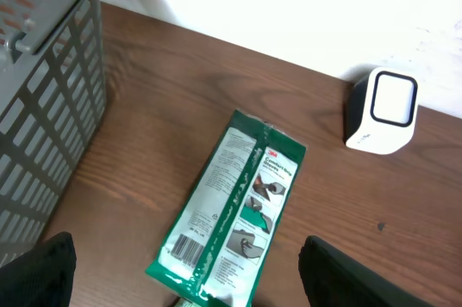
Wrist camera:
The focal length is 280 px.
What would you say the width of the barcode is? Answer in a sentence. A grasp on the barcode requires a jaw opening of about 3.5 cm.
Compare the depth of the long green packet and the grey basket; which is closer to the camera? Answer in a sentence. For the long green packet versus the grey basket, closer to the camera is the grey basket.
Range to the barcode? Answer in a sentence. Along the camera's viewing axis, the barcode is 36.3 cm out.
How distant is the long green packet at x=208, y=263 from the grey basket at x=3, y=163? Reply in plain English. Straight-line distance, the grey basket at x=3, y=163 to the long green packet at x=208, y=263: 26.3 cm.
